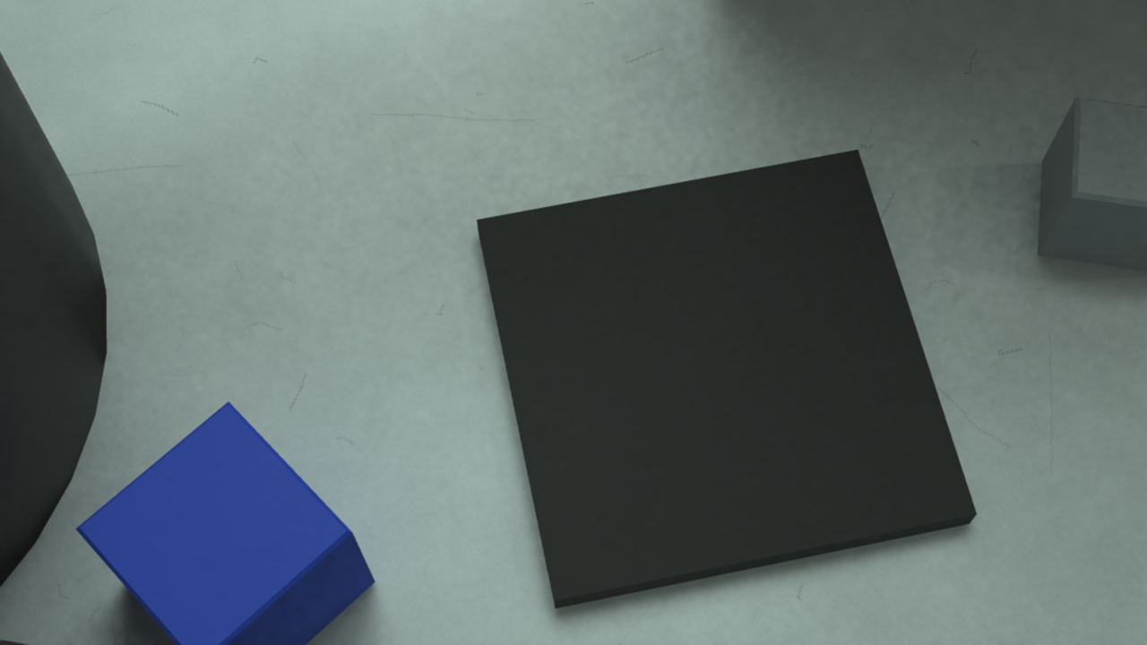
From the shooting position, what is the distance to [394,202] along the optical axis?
40.6 cm

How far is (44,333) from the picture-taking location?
34.2 cm

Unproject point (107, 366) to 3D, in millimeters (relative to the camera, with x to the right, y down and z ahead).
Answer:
(-115, 11, 387)

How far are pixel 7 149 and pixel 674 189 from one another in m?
0.162

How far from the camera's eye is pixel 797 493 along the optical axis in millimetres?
364

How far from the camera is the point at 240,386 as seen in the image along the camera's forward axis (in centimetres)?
38.5

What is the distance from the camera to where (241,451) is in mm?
334

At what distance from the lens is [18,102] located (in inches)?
13.43

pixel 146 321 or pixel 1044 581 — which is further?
pixel 146 321

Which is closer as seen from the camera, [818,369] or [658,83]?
[818,369]

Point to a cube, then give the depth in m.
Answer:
[229,542], 0.326 m

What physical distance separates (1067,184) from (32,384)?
0.243m

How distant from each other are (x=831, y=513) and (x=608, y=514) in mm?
51

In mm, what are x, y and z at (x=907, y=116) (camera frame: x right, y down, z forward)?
(89, -55, 416)

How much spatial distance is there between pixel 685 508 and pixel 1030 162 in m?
0.135

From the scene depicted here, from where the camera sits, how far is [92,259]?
38.7 centimetres

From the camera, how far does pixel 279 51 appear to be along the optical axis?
42.5 cm
